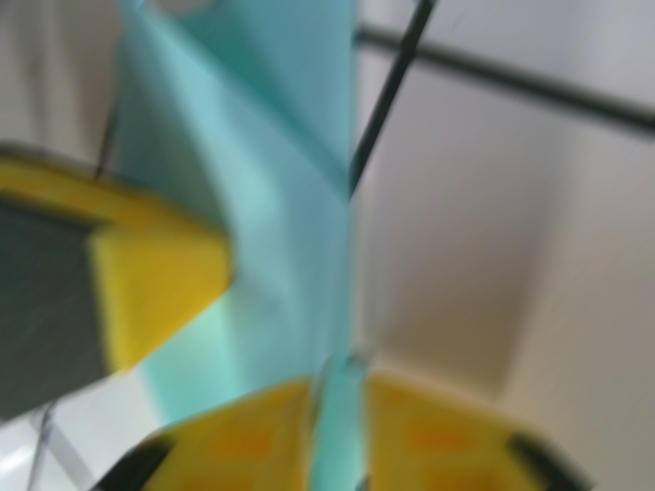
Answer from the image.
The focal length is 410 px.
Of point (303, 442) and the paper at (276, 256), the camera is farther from the paper at (276, 256).
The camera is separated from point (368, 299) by 0.098 m.
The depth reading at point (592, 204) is 0.073 m.
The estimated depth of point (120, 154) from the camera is 0.145 m.
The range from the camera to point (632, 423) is 0.072 m.
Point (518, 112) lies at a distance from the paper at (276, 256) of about 0.067 m.
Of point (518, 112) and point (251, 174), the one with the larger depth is point (251, 174).
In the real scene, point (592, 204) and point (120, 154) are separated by 0.144 m, point to point.
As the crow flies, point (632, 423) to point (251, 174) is 0.100 m.
